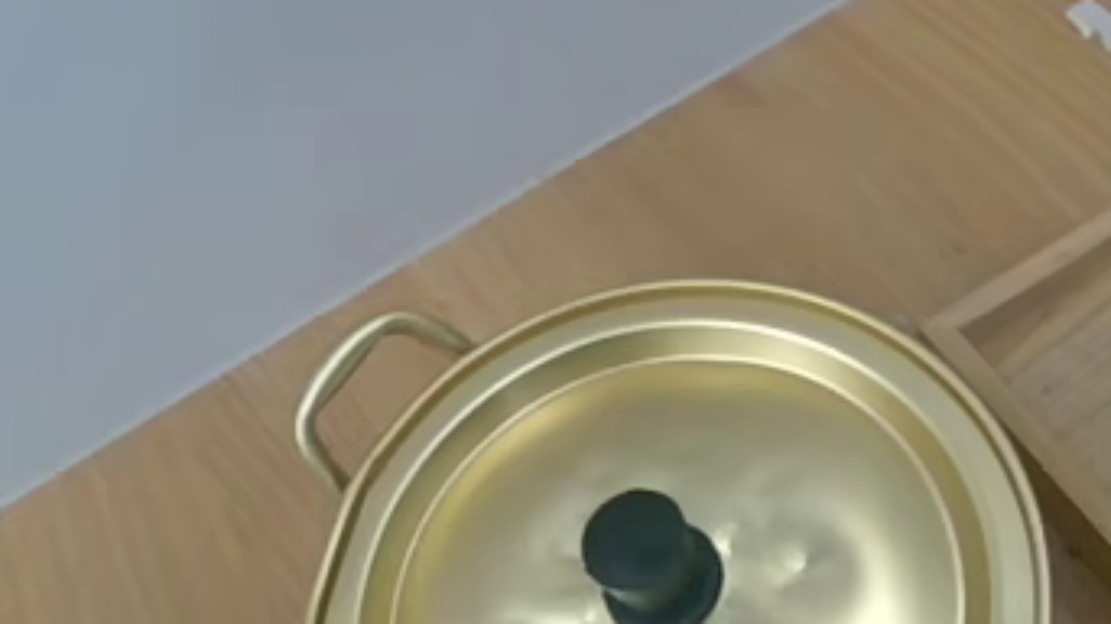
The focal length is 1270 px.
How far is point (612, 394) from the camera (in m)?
0.32
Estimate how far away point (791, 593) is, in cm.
27.7
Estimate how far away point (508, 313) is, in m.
0.43
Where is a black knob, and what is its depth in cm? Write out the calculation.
Location: (651, 560)
Edge pixels: (598, 509), (700, 622)
Size in the image = sqrt((700 - 598)**2 + (622 - 509)**2) = 152 px
Actual size ~ 3.4 cm
Distance from the camera = focal length * actual size / size in the image = 1270 * 3.4 / 152 = 28.4 cm
